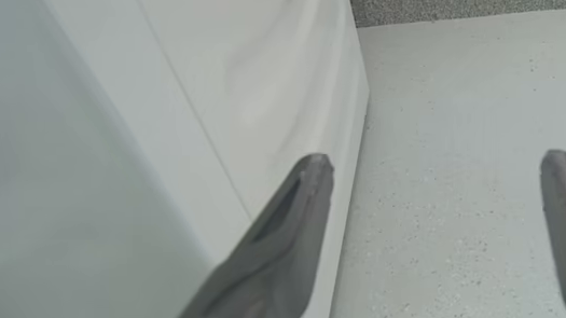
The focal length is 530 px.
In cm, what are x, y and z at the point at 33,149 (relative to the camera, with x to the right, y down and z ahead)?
(-11.8, -0.6, 30.0)

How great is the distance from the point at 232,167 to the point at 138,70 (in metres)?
0.114

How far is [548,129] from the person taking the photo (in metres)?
0.682

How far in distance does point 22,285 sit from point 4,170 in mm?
119

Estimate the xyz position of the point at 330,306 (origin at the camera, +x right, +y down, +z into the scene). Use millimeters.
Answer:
(51, 155, 586)

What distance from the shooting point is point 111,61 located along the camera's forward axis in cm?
27.1

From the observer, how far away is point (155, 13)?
300mm

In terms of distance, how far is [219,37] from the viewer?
0.366 meters

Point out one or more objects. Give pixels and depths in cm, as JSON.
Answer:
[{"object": "machine", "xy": [72, 30], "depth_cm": 24.8}]

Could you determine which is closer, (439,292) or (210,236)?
(210,236)

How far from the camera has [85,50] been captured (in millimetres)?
257

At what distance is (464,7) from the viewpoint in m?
0.908

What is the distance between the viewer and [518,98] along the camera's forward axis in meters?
0.742

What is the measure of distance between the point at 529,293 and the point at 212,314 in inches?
21.39

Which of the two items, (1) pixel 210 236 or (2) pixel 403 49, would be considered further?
(2) pixel 403 49

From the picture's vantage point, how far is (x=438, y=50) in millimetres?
875

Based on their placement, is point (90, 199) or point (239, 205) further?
point (239, 205)

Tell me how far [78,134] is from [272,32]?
0.671 feet
